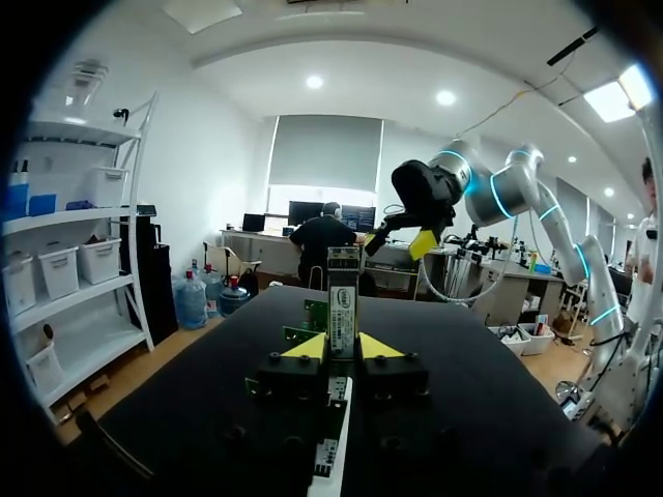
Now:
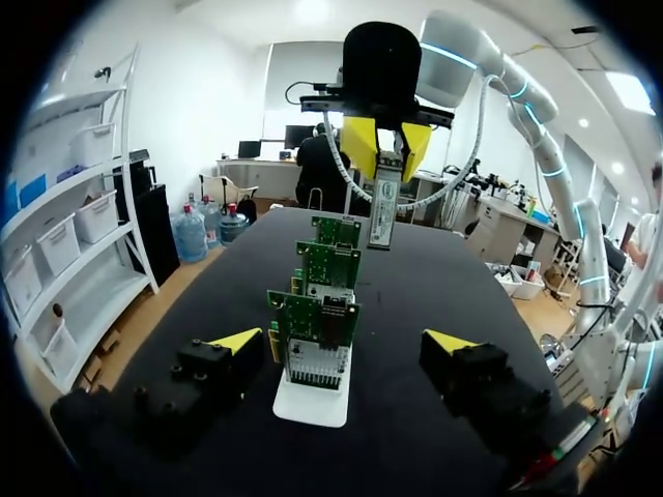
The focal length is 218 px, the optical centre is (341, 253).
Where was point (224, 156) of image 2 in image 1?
[229, 227]
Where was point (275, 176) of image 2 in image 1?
[278, 252]
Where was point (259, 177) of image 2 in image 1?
[262, 252]
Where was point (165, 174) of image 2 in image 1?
[170, 236]
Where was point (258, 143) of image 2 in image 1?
[262, 217]
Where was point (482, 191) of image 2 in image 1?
[482, 255]
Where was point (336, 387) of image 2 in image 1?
[326, 475]
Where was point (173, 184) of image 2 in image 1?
[177, 248]
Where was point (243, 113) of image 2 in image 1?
[249, 185]
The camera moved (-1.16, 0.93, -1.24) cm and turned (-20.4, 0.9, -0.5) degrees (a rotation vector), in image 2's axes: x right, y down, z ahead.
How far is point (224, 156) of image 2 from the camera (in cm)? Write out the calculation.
In image 1: (229, 227)
Lens distortion: too large to triangulate
Depth by eye ≈ 235.6 cm
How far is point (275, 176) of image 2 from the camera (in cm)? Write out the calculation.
In image 1: (278, 252)
Lens distortion: small
With the camera's turn undone = (278, 252) rotated by (20.4, -0.9, 0.5) degrees = (270, 170)
Disparity in y = 170 − 176 = -6 px, too small to triangulate
Depth by eye ≈ 303.2 cm
